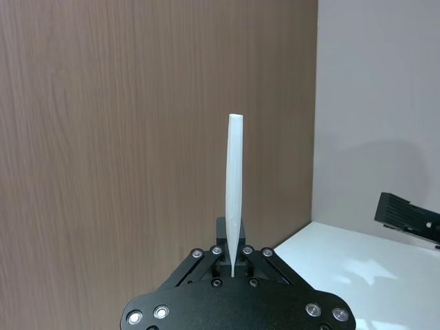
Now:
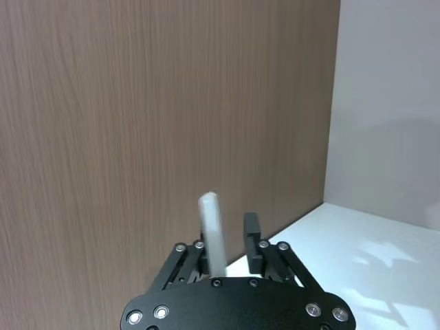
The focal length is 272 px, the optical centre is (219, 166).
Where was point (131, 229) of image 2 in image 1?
[121, 258]
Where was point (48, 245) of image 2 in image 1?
[43, 277]
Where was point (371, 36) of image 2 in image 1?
[347, 65]
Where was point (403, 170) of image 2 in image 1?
[384, 189]
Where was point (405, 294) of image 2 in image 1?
[385, 311]
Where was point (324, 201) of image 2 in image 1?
[313, 220]
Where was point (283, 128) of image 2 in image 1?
[267, 154]
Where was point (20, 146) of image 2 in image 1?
[19, 189]
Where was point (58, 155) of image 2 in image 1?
[53, 194]
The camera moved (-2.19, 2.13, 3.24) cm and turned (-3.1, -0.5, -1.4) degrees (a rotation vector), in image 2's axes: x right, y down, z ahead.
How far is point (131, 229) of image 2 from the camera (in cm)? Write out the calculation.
Match in image 1: (121, 258)
Lens distortion: small
With the camera's turn undone = (121, 258) rotated by (3.1, 0.5, 1.4) degrees = (123, 239)
Parallax in y = 239 − 229 = 10 px
Pixels from centre = 239 − 166 = 73 px
Depth = (focal length × move down − pixels from centre × move ahead) / parallax = (272 × 2.13 − 73 × 3.24) / 10 = (579.36 − 236.52) / 10 = 342.84 / 10 = 34.3 cm
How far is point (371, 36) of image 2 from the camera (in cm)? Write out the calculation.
Match in image 1: (347, 65)
Lens distortion: small
With the camera's turn undone = (347, 65) rotated by (3.1, 0.5, 1.4) degrees = (355, 51)
Parallax in x = 355 − 371 = -16 px
Pixels from centre = 355 − 219 = 136 px
Depth = (focal length × move right − pixels from centre × move ahead) / parallax = (272 × (-2.19) − 136 × 3.24) / (-16) = (-595.68 − 440.64) / (-16) = -1036.32 / (-16) = 64.8 cm
